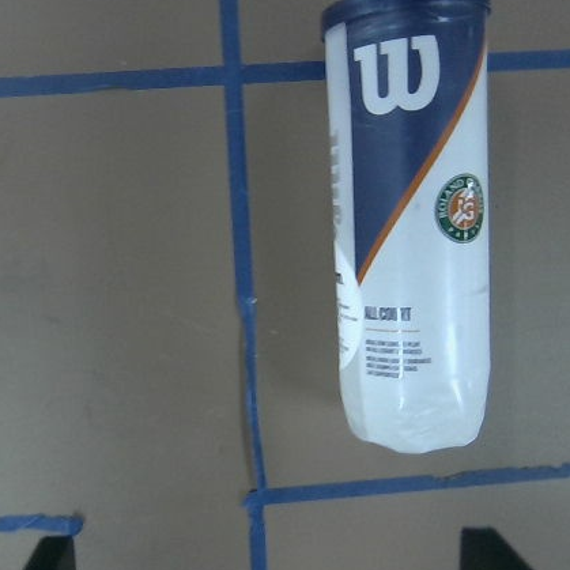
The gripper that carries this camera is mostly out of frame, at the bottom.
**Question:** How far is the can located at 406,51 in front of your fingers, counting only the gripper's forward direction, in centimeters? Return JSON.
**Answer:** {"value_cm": 12.9}

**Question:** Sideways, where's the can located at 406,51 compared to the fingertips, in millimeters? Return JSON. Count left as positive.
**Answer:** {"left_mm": -68}

